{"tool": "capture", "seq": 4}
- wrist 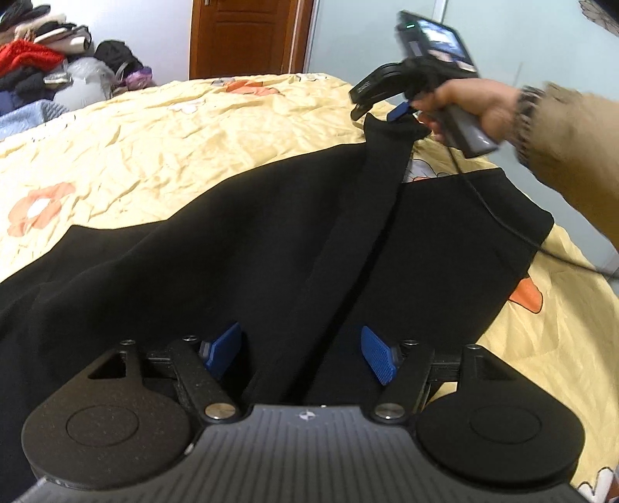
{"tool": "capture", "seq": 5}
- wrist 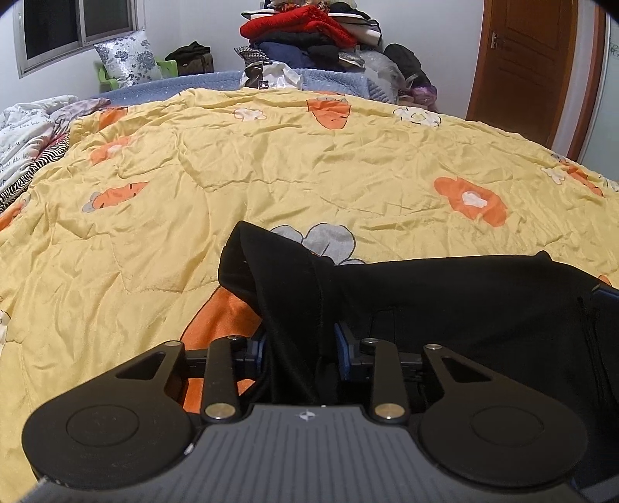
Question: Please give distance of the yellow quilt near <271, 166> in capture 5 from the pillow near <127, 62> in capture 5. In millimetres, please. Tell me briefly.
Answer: 2178 mm

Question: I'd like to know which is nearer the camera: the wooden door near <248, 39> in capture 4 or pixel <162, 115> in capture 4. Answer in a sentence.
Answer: Pretty sure it's pixel <162, 115> in capture 4.

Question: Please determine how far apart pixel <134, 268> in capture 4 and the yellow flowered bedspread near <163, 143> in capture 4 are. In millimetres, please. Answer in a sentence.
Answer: I get 237 mm.

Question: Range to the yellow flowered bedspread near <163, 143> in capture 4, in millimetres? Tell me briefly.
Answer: Roughly 306 mm.

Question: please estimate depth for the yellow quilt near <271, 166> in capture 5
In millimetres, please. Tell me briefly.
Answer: Close to 330 mm.

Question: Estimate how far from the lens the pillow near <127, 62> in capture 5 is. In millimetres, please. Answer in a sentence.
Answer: I'd estimate 1447 mm.

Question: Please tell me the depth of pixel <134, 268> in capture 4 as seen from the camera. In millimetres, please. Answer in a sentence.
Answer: It's roughly 140 mm from the lens.

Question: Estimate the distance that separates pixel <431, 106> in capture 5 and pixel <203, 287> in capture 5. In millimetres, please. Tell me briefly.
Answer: Looks like 2250 mm.

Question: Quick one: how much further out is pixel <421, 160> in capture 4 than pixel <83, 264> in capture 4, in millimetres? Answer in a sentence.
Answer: Pixel <421, 160> in capture 4 sits 191 mm further back.

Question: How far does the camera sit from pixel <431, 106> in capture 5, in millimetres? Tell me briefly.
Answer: Maybe 1821 mm.

